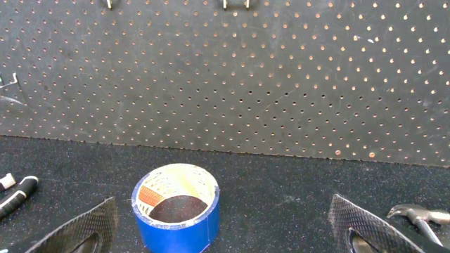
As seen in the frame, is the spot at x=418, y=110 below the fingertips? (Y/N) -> N
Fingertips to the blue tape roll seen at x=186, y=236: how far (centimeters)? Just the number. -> 14.6
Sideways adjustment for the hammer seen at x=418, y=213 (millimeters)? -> 222 right
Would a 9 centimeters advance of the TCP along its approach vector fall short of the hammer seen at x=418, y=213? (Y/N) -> Y
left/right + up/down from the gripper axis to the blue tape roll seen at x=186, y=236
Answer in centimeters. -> 3.7 left and 12.2 down
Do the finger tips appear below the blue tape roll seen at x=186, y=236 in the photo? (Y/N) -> N
